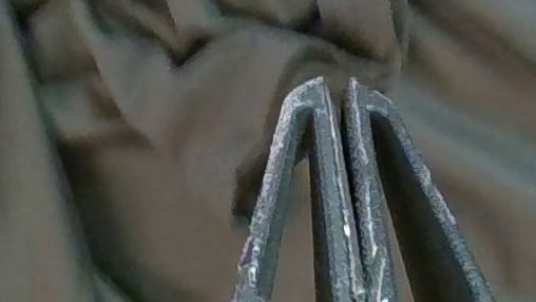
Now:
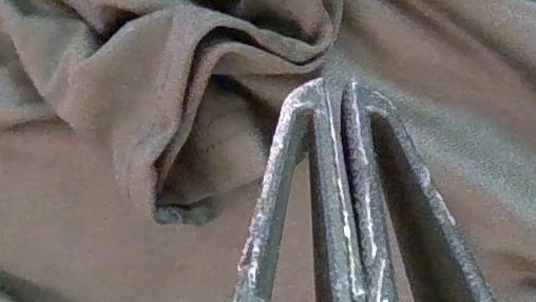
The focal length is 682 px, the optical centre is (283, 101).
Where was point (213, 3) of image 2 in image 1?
[290, 29]
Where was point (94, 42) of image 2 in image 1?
[170, 60]
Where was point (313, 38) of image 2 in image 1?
[385, 60]
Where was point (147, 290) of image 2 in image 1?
[210, 292]
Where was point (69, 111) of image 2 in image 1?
[146, 123]
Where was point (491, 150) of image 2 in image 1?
out of view
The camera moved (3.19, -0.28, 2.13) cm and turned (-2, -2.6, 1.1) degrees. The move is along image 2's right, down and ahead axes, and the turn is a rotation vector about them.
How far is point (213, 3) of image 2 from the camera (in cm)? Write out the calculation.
Same point in image 1: (290, 29)
Lens distortion: small
With the camera's turn undone = (290, 29) rotated by (2, 2.6, -1.1) degrees = (319, 4)
Disparity in x = 319 − 213 = 106 px
Pixels from centre = 319 − 283 = 36 px
Depth = (focal length × move right − pixels from centre × move ahead) ÷ disparity = (682 × 3.19 − 36 × 2.13) ÷ 106 = (2175.58 − 76.68) ÷ 106 = 2098.9 ÷ 106 = 19.8 cm
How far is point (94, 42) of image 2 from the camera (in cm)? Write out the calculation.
Same point in image 1: (170, 60)
Lens distortion: small
With the camera's turn undone = (170, 60) rotated by (2, 2.6, -1.1) degrees = (200, 38)
Disparity in x = 200 − 94 = 106 px
Pixels from centre = 200 − 283 = -83 px
Depth = (focal length × move right − pixels from centre × move ahead) ÷ disparity = (682 × 3.19 − (-83) × 2.13) ÷ 106 = (2175.58 − (-176.79)) ÷ 106 = 2352.37 ÷ 106 = 22.2 cm
